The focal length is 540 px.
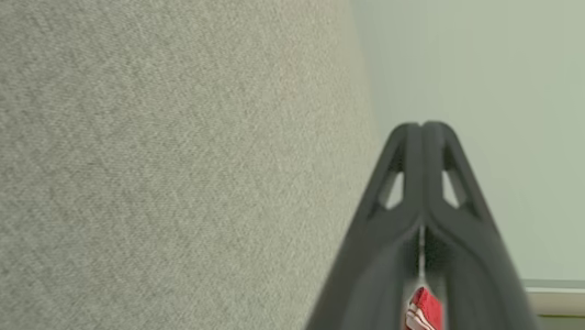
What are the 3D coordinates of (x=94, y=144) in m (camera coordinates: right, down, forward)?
(-0.066, -0.008, 0.200)

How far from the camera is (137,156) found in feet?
0.731

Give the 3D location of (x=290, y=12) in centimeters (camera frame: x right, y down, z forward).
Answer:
(-0.1, -10.1, 35.8)

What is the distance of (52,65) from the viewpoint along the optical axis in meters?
0.187

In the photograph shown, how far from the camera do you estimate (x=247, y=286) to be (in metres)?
0.310

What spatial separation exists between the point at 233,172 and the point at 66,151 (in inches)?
4.30

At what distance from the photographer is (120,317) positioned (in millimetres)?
217

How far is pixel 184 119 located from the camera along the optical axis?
0.820 feet

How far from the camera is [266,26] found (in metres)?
0.322

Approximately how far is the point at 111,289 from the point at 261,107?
13.8cm

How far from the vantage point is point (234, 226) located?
0.293 meters

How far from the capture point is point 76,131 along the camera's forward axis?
0.195 m

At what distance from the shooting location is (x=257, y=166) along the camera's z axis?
1.034ft

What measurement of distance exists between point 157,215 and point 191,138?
0.039m

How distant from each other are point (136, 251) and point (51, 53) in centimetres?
8.0

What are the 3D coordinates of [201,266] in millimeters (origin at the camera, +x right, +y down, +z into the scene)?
(-40, 46, 268)
